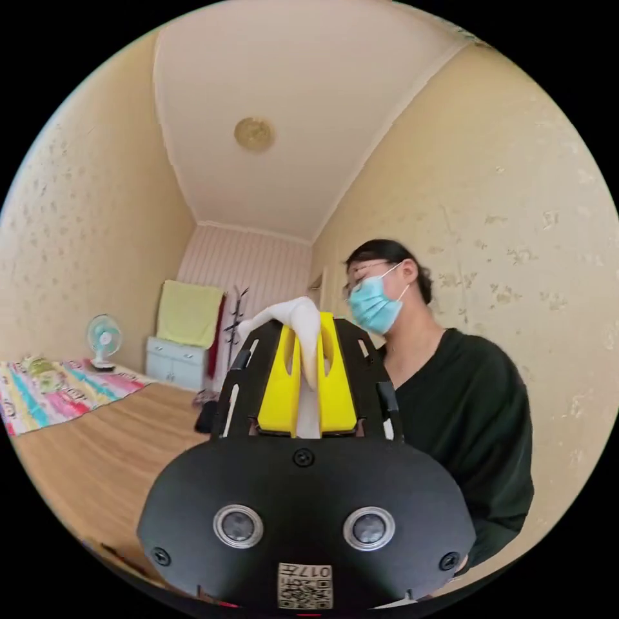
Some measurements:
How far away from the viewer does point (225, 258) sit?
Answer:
307.0 cm.
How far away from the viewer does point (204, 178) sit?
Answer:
193.4 cm.
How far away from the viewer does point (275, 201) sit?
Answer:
248.6 cm.
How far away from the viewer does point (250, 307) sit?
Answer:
308.7 cm.
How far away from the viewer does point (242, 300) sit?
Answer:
305.6 cm.
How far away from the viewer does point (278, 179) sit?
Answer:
205.9 cm.
